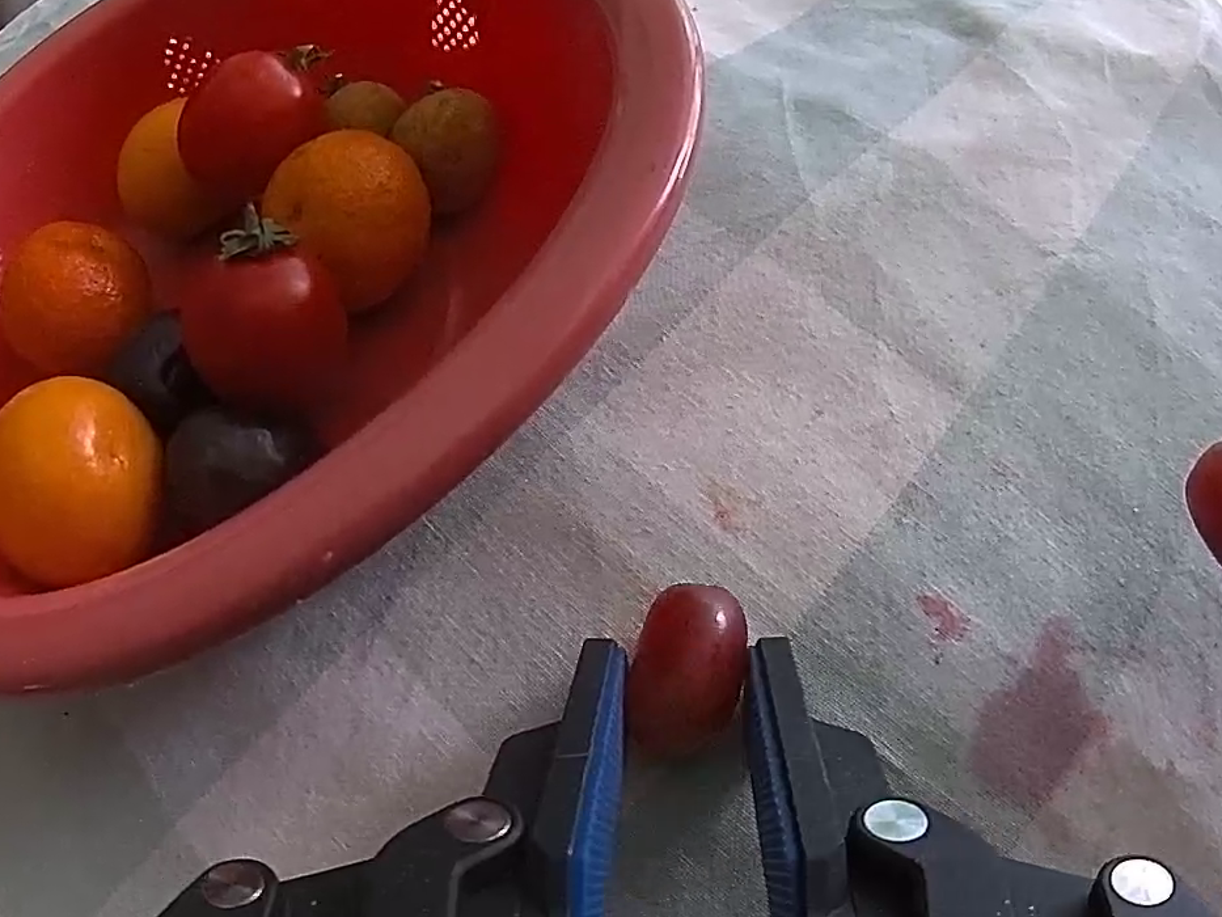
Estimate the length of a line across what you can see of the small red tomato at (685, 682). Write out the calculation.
True size ≈ 2.6 cm
Endpoints: (678, 753), (697, 584)
Size in pixels = √((697 - 678)² + (753 - 584)²) = 170 px
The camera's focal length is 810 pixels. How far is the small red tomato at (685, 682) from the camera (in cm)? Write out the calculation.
Distance from the camera = focal length × true size / size in pixels = 810 × 2.6 / 170 = 12.4 cm
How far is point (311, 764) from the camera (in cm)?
12.1
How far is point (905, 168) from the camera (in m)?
0.18
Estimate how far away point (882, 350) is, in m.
0.16
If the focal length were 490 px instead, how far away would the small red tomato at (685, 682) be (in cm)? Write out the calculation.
Distance from the camera = focal length × true size / size in pixels = 490 × 2.6 / 170 = 7.5 cm
